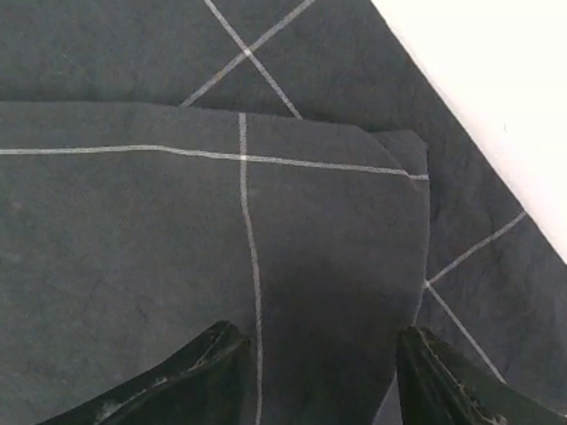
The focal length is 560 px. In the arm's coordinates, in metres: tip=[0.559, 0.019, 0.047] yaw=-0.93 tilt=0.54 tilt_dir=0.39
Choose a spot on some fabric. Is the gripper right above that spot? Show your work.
Fabric: at (74, 218)
Where the gripper would land: (313, 309)
Error right in the image ≈ -0.065 m
Error up in the image ≈ 0.028 m
Image right, in the arm's axes = (cos(yaw), sin(yaw)) = (cos(-0.93), sin(-0.93)) = (0.598, -0.802)
Image up, in the arm's axes = (-sin(yaw), cos(yaw)) = (0.802, 0.598)
Move = error right × image right + error up × image up = -0.065 × (0.598, -0.802) + 0.028 × (0.802, 0.598) = (-0.016, 0.069) m
Target = tip + move = (0.559, 0.019) + (-0.016, 0.069) = (0.543, 0.088) m
Distance to move = √((-0.016)² + 0.069²) = 0.071 m
Lined up (within 0.02 m)? 0.071 ≥ 0.02, so no
